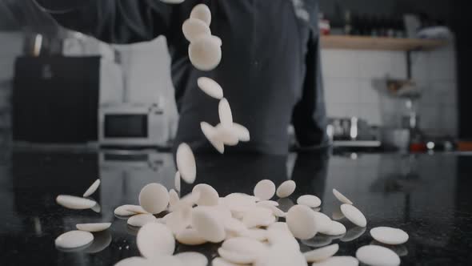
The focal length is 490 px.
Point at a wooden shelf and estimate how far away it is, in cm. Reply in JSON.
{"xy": [378, 43], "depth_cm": 344.9}
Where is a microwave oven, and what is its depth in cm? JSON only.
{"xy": [133, 125], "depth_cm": 311.7}
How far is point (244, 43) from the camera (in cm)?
191.8
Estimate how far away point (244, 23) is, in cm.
191.7
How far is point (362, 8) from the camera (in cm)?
360.7
